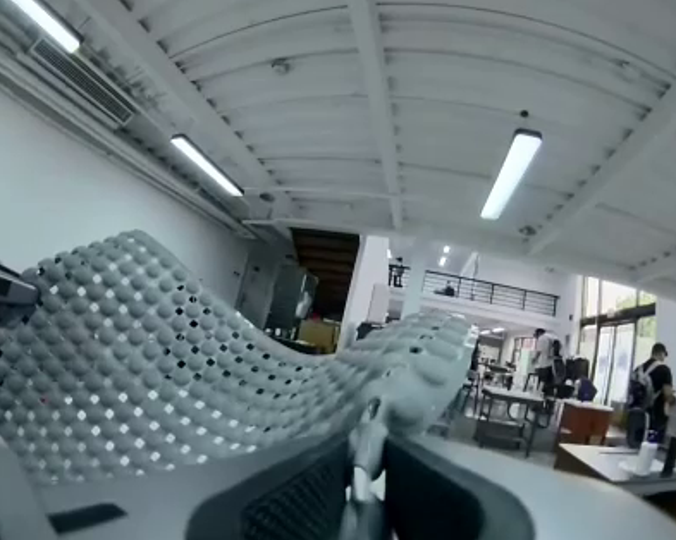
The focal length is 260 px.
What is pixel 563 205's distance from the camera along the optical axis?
212.5 centimetres

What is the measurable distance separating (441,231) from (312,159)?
1.920 metres

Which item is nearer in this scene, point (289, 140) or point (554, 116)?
point (554, 116)

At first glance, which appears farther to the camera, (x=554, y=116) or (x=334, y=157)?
(x=334, y=157)

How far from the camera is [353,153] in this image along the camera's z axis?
2579 millimetres

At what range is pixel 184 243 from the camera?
3.969 m

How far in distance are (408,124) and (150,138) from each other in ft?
10.047

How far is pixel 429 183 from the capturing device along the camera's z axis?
2697 millimetres

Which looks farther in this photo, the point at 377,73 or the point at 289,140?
the point at 289,140

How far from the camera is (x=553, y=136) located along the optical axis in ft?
4.921

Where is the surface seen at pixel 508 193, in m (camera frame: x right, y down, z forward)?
(1.394, -0.678, 1.885)

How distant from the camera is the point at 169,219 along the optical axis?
3662mm

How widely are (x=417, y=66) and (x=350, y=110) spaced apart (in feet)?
2.282

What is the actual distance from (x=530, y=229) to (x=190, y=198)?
4239 mm

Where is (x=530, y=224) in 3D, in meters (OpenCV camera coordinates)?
(2.338, -0.626, 2.702)

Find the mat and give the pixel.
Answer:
(162, 358)

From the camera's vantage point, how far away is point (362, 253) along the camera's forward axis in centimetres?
391.0

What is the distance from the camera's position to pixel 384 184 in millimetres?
2979
